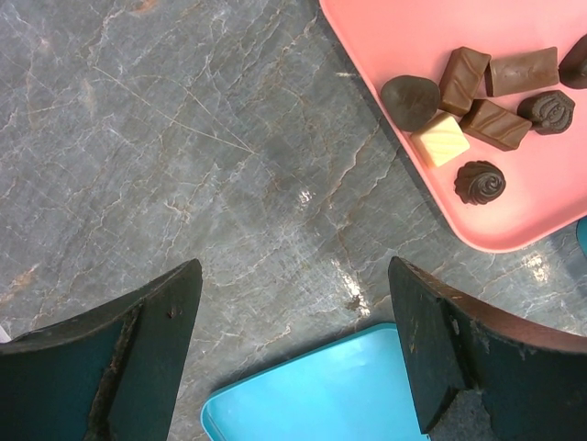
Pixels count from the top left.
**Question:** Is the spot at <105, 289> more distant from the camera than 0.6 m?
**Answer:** Nope

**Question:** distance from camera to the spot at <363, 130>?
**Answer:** Somewhere near 0.24 m.

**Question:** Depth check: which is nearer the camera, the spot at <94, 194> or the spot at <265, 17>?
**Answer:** It looks like the spot at <265, 17> is nearer.

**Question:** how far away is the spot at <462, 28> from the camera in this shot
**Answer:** It's about 0.22 m away.

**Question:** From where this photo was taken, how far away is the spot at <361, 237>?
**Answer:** I'd estimate 0.25 m.

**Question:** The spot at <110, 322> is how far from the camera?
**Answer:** Its depth is about 0.08 m.

